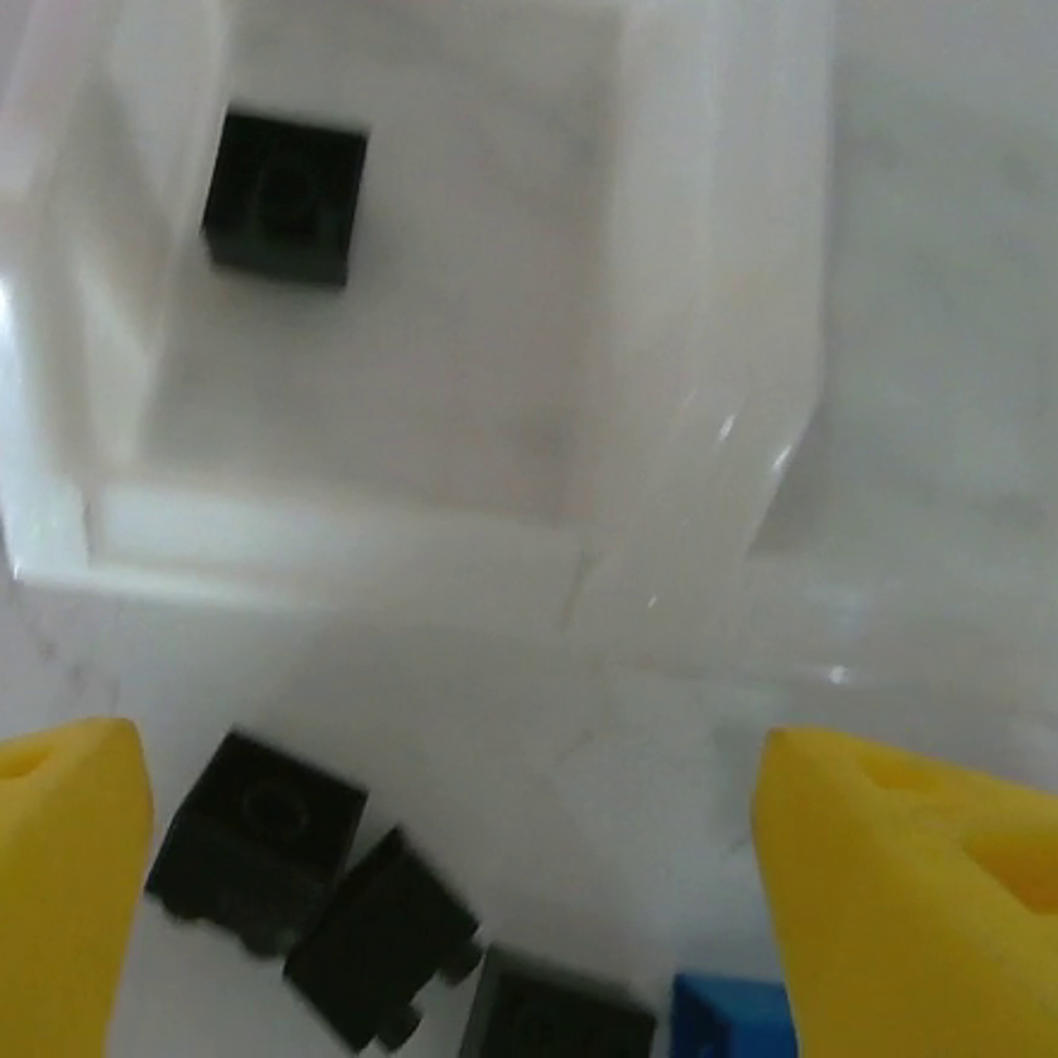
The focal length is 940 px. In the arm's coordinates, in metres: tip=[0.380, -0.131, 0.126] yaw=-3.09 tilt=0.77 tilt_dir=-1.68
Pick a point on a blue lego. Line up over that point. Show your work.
Blue lego: pixel (724, 1016)
Where the gripper would land: (378, 736)
Error right in the image ≈ 0.063 m
Error up in the image ≈ -0.050 m
Image right, in the arm's axes = (cos(yaw), sin(yaw)) = (cos(-3.09), sin(-3.09)) = (-0.999, -0.052)
Image up, in the arm's axes = (-sin(yaw), cos(yaw)) = (0.052, -0.999)
Move = error right × image right + error up × image up = 0.063 × (-0.999, -0.052) + (-0.050) × (0.052, -0.999) = (-0.066, 0.047) m
Target = tip + move = (0.380, -0.131) + (-0.066, 0.047) = (0.314, -0.084) m
Distance to move = √((-0.066)² + 0.047²) = 0.081 m
Lined up before moving (within 0.02 m)? 0.081 ≥ 0.02, so no
